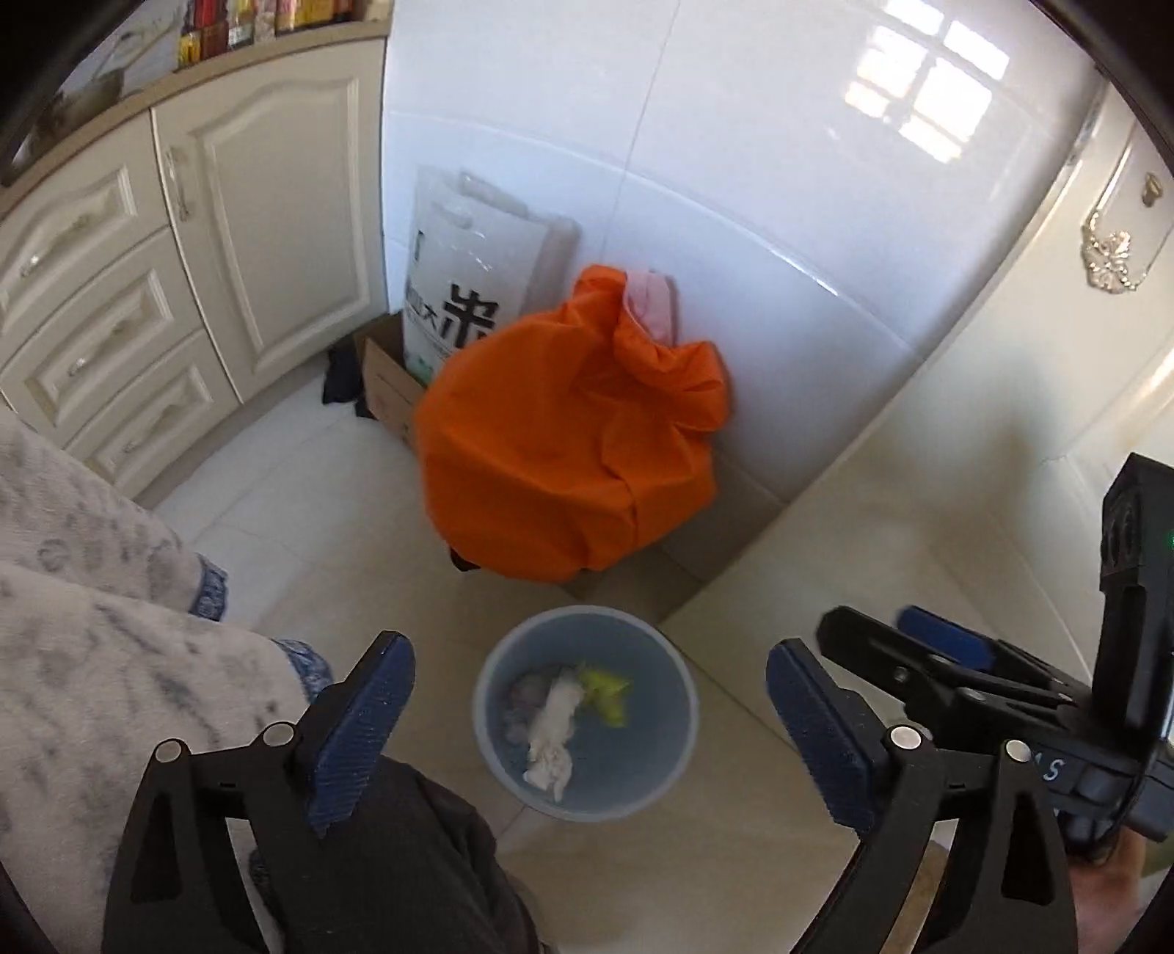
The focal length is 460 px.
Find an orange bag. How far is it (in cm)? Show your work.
Location: (565, 446)
Opposite edges: (503, 326), (646, 547)
Span in the image = √((646 − 503)² + (547 − 326)²) = 263 px
Real span ≈ 28.3 cm
Depth = focal length × real span ÷ span in the image = 460 × 28.3 ÷ 263 = 49.5 cm
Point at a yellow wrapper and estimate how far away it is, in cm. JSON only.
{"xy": [605, 690], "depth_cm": 64.2}
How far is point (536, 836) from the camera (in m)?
0.582
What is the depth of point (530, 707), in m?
0.618
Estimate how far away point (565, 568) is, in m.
0.517
